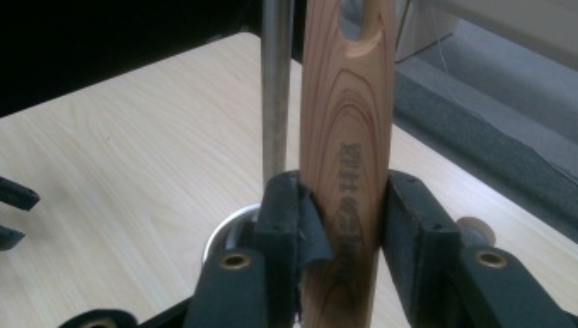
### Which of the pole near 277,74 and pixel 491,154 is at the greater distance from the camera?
pixel 491,154

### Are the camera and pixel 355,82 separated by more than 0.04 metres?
yes

